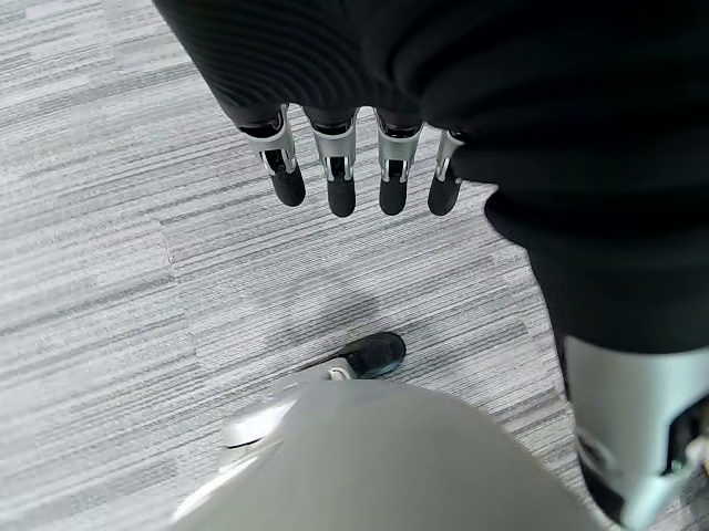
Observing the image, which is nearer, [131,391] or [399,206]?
[399,206]

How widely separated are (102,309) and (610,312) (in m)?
0.68

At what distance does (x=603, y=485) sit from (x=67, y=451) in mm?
693

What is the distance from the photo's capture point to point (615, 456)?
7.4 centimetres

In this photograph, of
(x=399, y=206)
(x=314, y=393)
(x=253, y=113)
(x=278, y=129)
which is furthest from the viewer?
(x=314, y=393)

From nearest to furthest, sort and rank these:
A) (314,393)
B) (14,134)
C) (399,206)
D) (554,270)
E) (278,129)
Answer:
(554,270) < (278,129) < (399,206) < (314,393) < (14,134)

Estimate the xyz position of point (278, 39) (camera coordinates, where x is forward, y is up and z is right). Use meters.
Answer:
(0.069, 0.049, -0.017)

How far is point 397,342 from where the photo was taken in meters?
0.57

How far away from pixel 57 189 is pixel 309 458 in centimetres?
72.6

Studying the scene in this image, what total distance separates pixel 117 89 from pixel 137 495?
2.333 ft

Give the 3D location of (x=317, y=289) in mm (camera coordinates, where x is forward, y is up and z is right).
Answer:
(594, -6, -77)

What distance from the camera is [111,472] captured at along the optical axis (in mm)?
515

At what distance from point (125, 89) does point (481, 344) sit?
809 mm

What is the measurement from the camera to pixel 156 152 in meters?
0.63

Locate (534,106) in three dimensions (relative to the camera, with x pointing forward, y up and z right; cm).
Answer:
(5.5, 2.8, 2.7)

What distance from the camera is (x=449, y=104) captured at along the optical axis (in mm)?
63

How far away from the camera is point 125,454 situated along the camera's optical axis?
52.2 cm

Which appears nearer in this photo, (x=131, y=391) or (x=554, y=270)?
(x=554, y=270)

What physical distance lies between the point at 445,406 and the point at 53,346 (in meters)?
0.65

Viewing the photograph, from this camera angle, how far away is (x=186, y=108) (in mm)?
656

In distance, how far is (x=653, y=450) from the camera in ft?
0.23

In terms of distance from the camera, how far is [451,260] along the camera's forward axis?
0.62 meters

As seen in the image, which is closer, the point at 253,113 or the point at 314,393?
the point at 253,113
